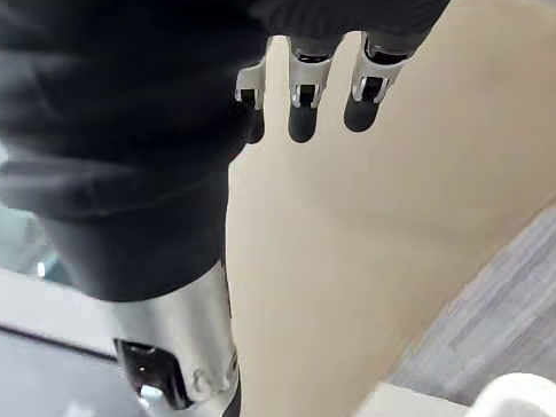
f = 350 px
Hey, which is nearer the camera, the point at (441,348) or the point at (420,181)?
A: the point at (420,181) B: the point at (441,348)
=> A: the point at (420,181)
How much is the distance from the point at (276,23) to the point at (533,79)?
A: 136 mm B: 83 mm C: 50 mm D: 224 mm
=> D: 224 mm
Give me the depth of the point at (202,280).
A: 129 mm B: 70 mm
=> B: 70 mm
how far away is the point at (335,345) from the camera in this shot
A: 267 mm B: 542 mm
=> A: 267 mm
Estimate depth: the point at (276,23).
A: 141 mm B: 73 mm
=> B: 73 mm
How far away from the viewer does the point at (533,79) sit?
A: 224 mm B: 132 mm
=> A: 224 mm
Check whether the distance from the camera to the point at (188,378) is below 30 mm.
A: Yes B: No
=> B: No
